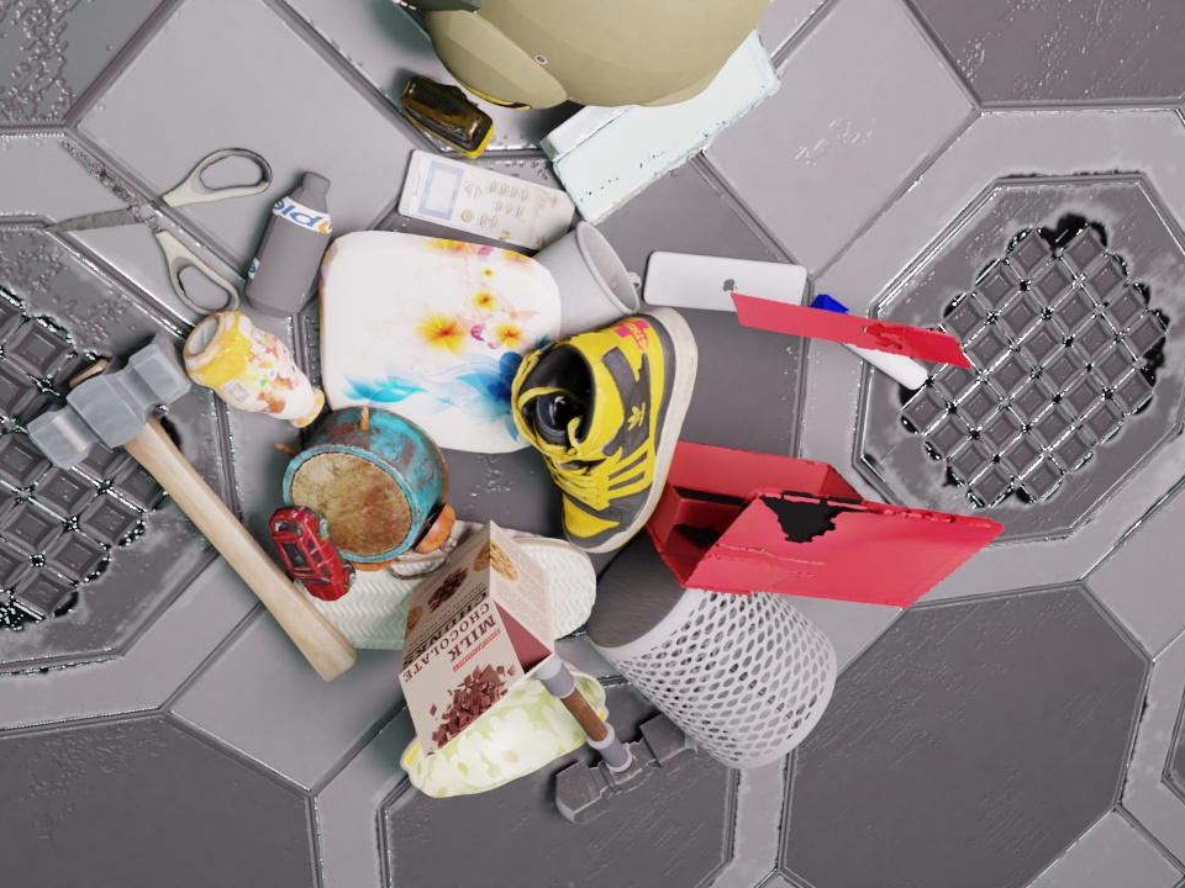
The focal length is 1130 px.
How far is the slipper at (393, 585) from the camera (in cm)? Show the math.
Opposite edges: (307, 597), (592, 576)
Actual size parallel to the image plane ≈ 25.1 cm
Size in pixels = √((592 − 307)² + (597 − 576)²) = 286 px
Depth = focal length × actual size / size in pixels = 1130 × 25.1 / 286 = 99.2 cm
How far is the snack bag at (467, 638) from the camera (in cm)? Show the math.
Opposite edges: (404, 699), (542, 568)
Actual size parallel to the image plane ≈ 14.6 cm
Size in pixels = √((542 − 404)² + (699 − 568)²) = 190 px
Depth = focal length × actual size / size in pixels = 1130 × 14.6 / 190 = 86.8 cm
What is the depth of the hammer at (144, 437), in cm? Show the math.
Opposite edges: (137, 352), (331, 680)
Actual size parallel to the image plane ≈ 30.6 cm
Size in pixels = √((331 − 137)² + (680 − 352)²) = 381 px
Depth = focal length × actual size / size in pixels = 1130 × 30.6 / 381 = 90.8 cm
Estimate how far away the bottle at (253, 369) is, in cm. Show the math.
Opposite edges: (193, 329), (316, 417)
Actual size parallel to the image plane ≈ 11.7 cm
Size in pixels = √((316 − 193)² + (417 − 329)²) = 151 px
Depth = focal length × actual size / size in pixels = 1130 × 11.7 / 151 = 87.6 cm
